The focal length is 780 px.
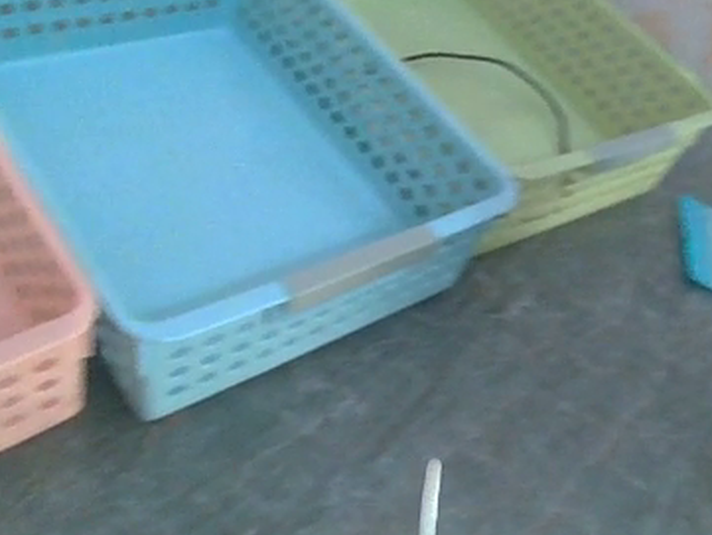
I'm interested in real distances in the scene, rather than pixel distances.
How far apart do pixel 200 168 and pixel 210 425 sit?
0.17m

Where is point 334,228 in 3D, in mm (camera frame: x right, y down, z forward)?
(-12, -23, 463)

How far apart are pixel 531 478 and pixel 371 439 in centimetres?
8.4

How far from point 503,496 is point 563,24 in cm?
38.2

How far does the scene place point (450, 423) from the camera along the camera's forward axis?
39.4cm

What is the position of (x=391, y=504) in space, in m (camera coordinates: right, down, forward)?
(0.017, 0.111, 0.358)

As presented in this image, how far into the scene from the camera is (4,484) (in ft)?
1.09

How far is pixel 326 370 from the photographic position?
0.40m

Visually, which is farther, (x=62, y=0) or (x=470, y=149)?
(x=62, y=0)

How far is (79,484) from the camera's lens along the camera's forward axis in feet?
1.10

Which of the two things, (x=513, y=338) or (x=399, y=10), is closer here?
(x=513, y=338)

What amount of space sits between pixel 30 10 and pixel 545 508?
0.41m

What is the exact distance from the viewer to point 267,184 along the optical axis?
475 mm

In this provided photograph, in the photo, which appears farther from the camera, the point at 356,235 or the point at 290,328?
the point at 356,235

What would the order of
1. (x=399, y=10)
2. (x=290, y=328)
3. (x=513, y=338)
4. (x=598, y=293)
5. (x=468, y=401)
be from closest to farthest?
(x=290, y=328) → (x=468, y=401) → (x=513, y=338) → (x=598, y=293) → (x=399, y=10)

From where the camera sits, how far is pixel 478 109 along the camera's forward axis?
575 millimetres

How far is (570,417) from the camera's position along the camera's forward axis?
412 millimetres

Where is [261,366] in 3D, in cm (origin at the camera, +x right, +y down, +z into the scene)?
(-4.5, 4.8, 37.7)

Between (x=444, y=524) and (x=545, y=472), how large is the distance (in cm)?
6.4

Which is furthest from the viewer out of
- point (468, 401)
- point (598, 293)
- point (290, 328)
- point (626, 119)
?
point (626, 119)

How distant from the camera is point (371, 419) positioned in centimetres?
38.7

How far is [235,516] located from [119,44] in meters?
0.34

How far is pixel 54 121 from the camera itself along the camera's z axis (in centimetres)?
47.2
